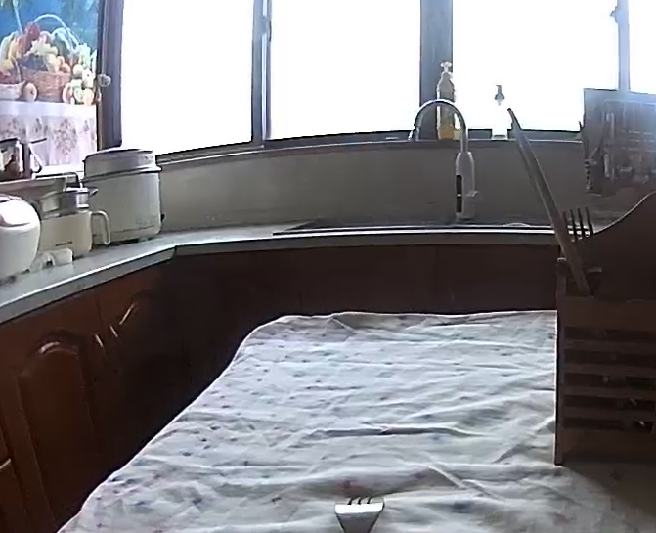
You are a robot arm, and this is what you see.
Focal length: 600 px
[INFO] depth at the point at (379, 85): 2.179 meters
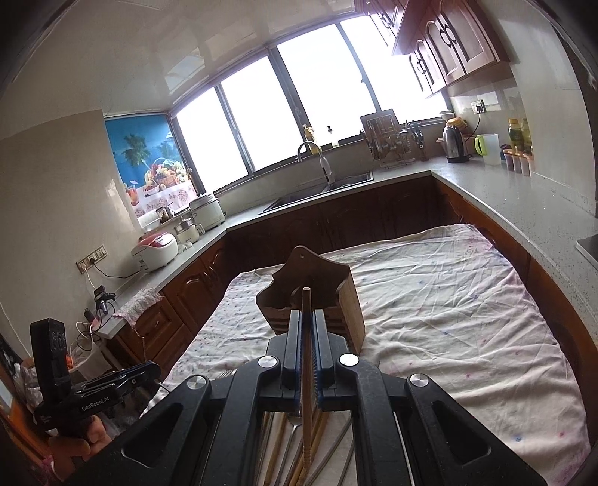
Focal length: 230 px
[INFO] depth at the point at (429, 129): 1.347 meters
